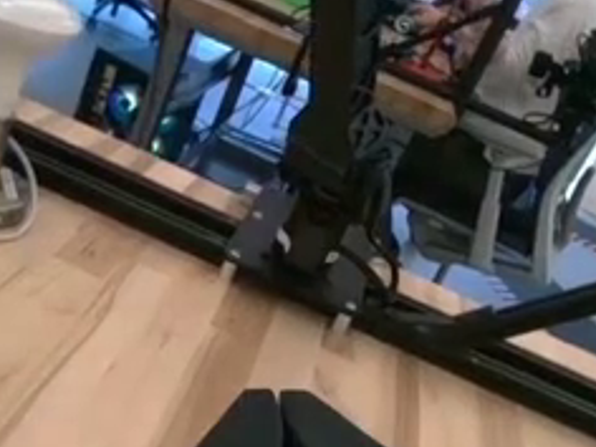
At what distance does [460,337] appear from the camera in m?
0.723

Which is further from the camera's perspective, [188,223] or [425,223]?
[425,223]

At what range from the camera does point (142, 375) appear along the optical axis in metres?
0.524

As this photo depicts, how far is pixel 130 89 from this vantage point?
251.7 cm

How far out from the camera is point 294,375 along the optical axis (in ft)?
1.987

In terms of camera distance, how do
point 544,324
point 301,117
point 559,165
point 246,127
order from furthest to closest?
point 246,127 → point 559,165 → point 544,324 → point 301,117

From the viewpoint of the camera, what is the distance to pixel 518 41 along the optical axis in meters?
2.071

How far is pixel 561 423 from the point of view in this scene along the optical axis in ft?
2.372

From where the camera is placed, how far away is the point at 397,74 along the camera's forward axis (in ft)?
6.681

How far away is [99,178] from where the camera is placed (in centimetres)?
74.5

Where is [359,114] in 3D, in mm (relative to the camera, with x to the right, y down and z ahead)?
(45, -82, 644)

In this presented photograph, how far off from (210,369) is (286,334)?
0.105 meters

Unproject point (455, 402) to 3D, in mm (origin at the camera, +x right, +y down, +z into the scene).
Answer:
(126, 147, 675)

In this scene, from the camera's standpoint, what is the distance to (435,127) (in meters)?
2.011

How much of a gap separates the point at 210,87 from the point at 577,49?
4.493 ft

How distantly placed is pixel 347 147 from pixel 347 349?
16.5 cm

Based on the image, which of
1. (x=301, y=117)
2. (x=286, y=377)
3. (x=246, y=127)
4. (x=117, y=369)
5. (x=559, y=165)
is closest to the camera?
(x=117, y=369)

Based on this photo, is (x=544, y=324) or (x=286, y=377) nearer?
(x=286, y=377)

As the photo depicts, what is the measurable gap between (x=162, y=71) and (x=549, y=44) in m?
0.917

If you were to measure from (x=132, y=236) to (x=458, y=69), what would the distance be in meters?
1.523

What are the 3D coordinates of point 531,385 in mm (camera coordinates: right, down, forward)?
(200, 141, 728)

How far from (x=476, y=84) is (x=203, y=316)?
158.1 centimetres

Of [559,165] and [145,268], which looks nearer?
[145,268]
